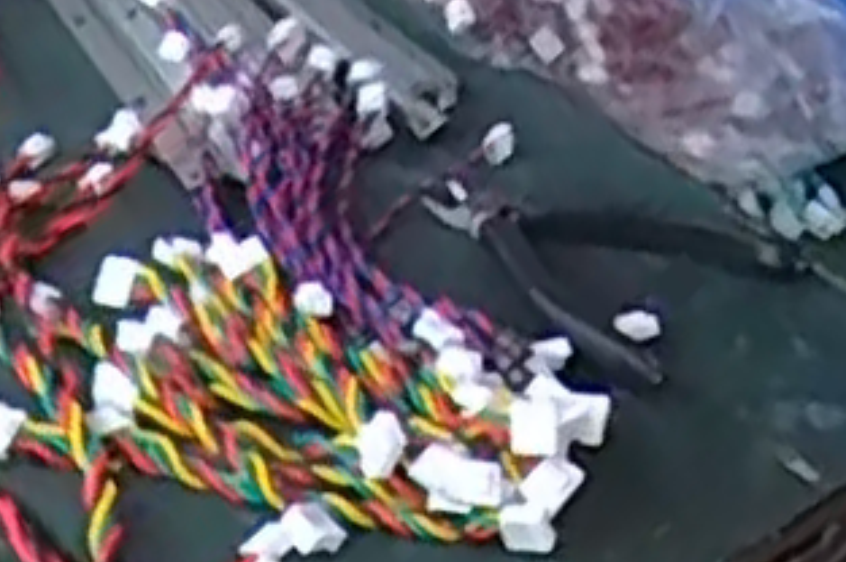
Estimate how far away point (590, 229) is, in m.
0.637
